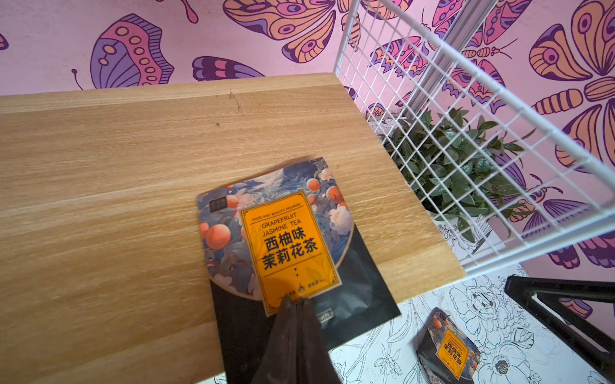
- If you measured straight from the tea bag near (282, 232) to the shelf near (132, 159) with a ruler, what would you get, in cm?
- 11.0 centimeters
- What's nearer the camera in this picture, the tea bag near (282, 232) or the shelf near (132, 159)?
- The tea bag
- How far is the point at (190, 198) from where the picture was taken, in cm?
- 12.5 centimeters
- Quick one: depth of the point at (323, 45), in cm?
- 42.8 centimeters
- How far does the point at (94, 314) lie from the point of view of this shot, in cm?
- 9.0 centimeters
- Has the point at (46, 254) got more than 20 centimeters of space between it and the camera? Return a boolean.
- False
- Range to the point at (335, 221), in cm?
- 11.6 centimeters
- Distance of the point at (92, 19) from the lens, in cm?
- 28.2 centimeters
